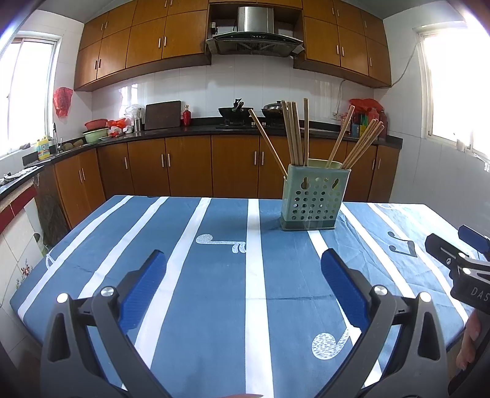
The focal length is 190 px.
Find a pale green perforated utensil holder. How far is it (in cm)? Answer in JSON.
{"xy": [314, 191], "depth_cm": 34.5}
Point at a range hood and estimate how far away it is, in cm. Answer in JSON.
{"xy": [240, 43], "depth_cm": 123.7}
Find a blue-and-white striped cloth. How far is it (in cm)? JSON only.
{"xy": [244, 313], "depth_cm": 20.6}
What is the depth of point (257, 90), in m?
1.699
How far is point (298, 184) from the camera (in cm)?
33.8
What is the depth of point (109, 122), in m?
1.581
